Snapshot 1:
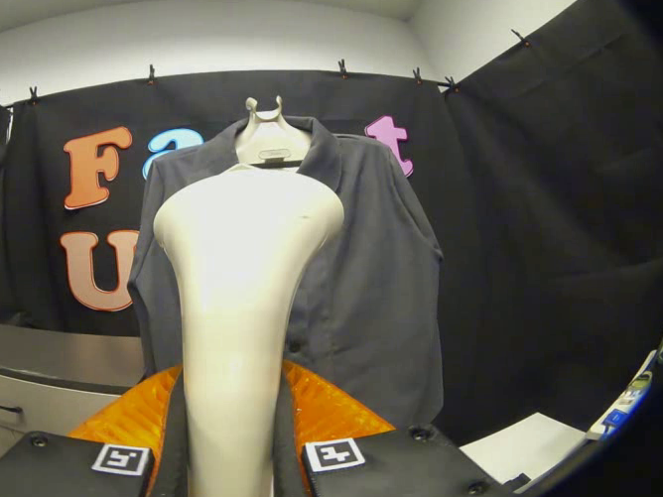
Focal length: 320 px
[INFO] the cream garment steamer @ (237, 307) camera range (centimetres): 11
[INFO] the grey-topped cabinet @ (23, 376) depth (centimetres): 30
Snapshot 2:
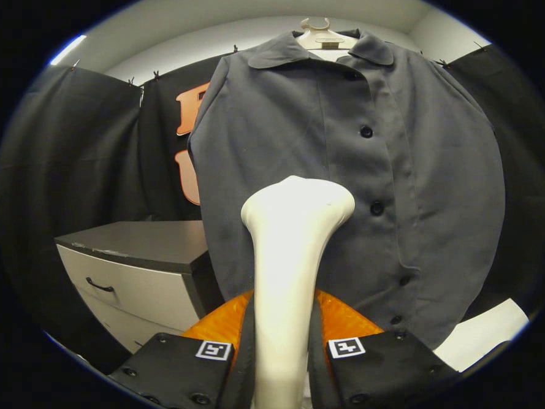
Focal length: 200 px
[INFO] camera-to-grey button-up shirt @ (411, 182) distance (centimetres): 19
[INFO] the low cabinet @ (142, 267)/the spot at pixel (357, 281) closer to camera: spot at pixel (357, 281)
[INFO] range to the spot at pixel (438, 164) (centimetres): 19
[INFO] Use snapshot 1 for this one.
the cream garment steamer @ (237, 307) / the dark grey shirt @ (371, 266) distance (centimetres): 38
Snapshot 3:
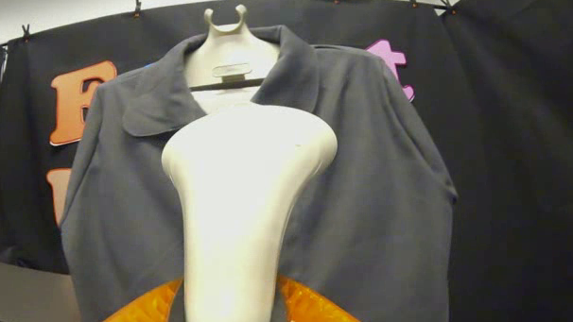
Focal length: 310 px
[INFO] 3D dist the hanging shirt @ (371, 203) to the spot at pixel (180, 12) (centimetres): 117
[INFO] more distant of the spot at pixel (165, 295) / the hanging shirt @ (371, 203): hanging shirt @ (371, 203)
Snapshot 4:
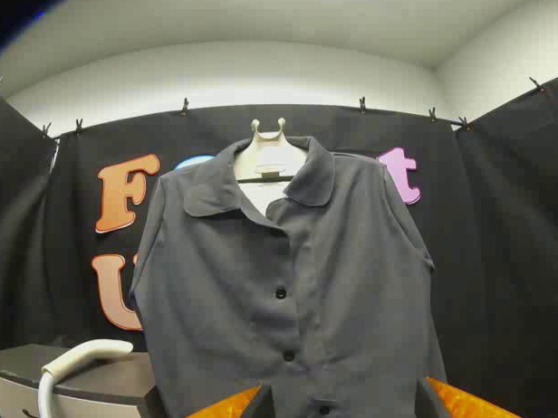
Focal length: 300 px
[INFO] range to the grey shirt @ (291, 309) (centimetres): 38
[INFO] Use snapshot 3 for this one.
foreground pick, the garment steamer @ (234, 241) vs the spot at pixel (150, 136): garment steamer @ (234, 241)
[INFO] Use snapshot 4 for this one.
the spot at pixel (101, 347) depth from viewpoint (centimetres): 49
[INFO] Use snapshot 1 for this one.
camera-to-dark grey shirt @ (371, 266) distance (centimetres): 48
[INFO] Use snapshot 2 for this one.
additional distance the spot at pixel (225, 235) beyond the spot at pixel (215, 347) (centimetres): 17
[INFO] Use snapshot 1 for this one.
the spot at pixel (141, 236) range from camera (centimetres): 40
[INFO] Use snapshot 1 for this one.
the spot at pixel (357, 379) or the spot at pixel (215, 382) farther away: spot at pixel (357, 379)
